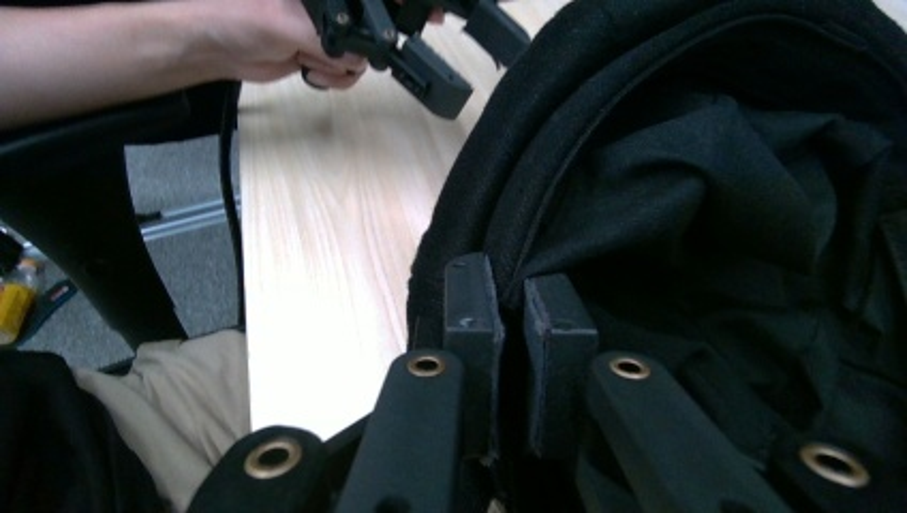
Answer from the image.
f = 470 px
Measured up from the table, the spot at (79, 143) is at 1.4 inches.
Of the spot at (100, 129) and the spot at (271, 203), the spot at (100, 129) is higher.
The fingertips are 5.2 inches off the table.
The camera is 8.9 inches above the table.
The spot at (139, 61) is 3.0 inches above the table.
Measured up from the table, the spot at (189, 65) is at 2.7 inches.
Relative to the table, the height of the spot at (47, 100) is 2.6 inches.
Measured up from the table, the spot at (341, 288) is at 0.0 inches.
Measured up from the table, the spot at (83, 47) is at 3.5 inches.
